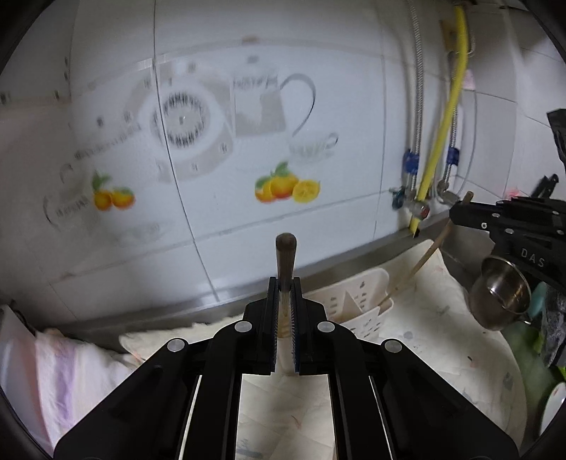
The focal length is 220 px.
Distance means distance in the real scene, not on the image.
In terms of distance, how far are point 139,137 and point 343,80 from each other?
0.928 feet

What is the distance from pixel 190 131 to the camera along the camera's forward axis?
22.3cm

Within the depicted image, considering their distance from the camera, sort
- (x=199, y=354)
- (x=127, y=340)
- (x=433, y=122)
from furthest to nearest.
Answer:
1. (x=433, y=122)
2. (x=127, y=340)
3. (x=199, y=354)

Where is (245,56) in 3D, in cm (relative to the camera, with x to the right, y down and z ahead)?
(-4.7, -20.6, 19.8)

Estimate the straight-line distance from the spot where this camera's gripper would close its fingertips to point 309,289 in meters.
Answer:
0.277

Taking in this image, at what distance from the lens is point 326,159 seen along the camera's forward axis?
0.308 metres

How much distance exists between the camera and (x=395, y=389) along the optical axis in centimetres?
4.4

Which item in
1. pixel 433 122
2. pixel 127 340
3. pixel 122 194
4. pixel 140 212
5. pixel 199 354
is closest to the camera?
pixel 199 354

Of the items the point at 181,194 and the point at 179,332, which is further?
the point at 179,332

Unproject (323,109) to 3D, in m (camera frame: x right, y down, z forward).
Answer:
(0.053, -0.164, 0.267)

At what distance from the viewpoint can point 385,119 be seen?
1.005 feet

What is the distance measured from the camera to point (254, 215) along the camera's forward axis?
31.2 centimetres

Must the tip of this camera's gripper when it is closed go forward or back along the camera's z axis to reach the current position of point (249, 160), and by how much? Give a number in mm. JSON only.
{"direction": "forward", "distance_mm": 139}

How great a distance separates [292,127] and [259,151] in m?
0.054

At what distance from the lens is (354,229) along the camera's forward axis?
1.322 ft

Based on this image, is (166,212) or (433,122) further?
(433,122)

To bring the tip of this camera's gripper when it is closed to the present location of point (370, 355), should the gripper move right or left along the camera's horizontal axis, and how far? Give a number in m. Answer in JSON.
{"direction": "right", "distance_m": 0.032}

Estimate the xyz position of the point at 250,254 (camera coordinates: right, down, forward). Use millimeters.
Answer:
(-55, 42, 343)

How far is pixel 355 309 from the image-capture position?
30.5 centimetres

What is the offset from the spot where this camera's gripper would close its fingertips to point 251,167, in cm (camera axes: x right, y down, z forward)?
(-4.4, -11.5, 14.4)

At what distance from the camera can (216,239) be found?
1.008ft

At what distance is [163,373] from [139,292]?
0.332m

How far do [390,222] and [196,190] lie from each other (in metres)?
0.387

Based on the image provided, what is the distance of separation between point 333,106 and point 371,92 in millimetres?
78

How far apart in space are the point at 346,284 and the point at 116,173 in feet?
1.182

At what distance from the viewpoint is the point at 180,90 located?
0.193m
